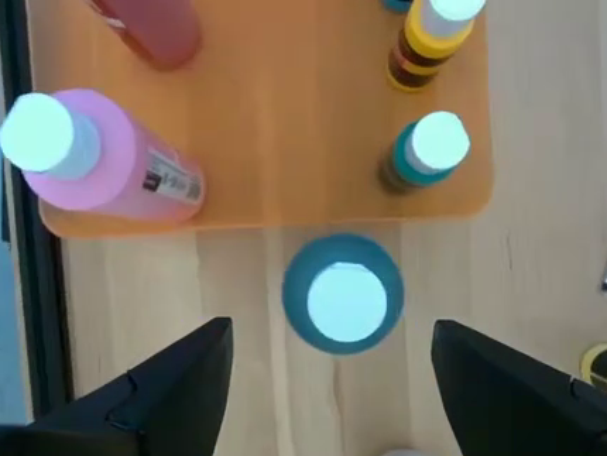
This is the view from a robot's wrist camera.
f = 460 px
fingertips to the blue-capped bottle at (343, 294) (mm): 47
